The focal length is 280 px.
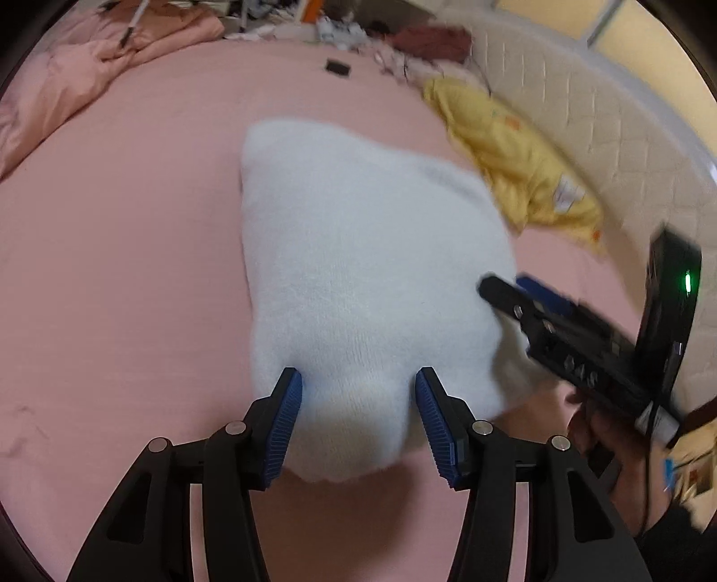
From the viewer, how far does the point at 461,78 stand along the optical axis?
0.65m

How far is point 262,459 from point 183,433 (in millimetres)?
89

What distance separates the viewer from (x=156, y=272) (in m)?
0.15

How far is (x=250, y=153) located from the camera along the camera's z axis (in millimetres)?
192

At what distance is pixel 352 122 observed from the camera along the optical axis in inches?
14.54

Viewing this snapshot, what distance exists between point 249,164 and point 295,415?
187 millimetres

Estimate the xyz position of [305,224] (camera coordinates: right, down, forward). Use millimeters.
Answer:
(-29, -43, 145)

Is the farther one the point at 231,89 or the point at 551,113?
the point at 551,113

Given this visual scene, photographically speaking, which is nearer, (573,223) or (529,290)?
(529,290)

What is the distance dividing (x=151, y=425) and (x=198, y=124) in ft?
1.13

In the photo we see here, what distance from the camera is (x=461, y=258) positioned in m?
0.18

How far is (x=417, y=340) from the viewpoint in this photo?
0.13 meters

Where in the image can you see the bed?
[112,269]

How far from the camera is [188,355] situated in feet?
0.45

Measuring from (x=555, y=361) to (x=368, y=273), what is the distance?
106 millimetres

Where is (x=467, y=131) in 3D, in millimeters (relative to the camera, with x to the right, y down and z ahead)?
(234, -369, 472)

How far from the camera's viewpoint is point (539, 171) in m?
0.35

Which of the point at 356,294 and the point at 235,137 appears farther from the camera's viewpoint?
the point at 235,137
